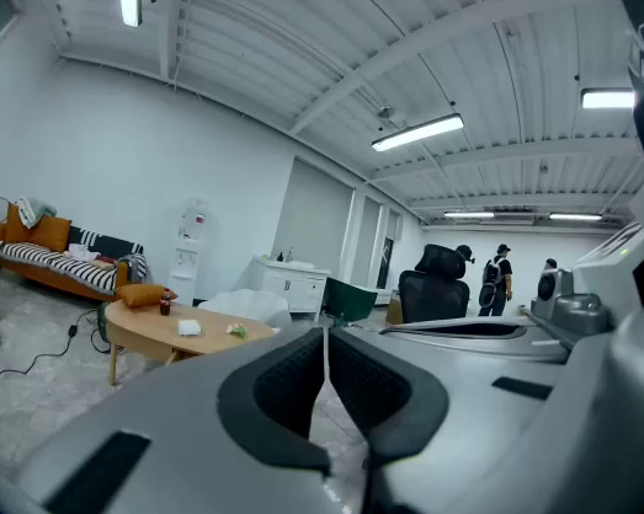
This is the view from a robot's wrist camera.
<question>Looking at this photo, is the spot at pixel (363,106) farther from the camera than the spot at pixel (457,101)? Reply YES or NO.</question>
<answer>YES.</answer>
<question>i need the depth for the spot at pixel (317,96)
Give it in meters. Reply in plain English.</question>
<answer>Estimated at 1.78 meters.</answer>
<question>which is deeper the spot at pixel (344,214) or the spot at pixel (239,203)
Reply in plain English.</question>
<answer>The spot at pixel (344,214), I'd say.</answer>
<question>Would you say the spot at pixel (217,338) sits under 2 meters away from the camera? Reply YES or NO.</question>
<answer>YES.</answer>
